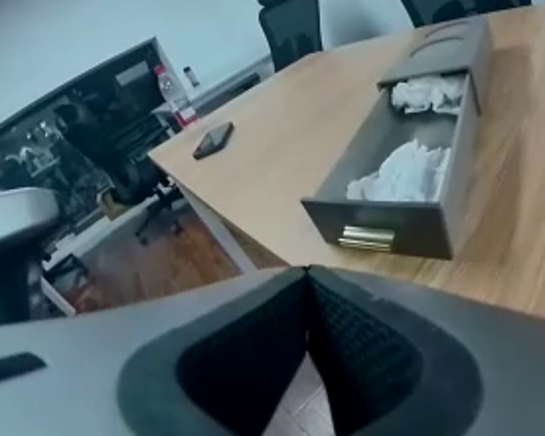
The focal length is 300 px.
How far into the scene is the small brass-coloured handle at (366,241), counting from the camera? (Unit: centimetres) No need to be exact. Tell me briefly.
Looking through the camera, the small brass-coloured handle at (366,241) is about 21 centimetres away.
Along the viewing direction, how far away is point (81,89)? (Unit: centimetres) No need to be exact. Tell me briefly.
Point (81,89) is at a depth of 233 centimetres.
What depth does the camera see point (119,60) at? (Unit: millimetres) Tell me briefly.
The estimated depth of point (119,60) from the camera is 2370 millimetres.
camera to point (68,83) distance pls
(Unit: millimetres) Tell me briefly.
Point (68,83) lies at roughly 2253 millimetres from the camera.
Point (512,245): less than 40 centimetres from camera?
yes
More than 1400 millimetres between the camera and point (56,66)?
yes
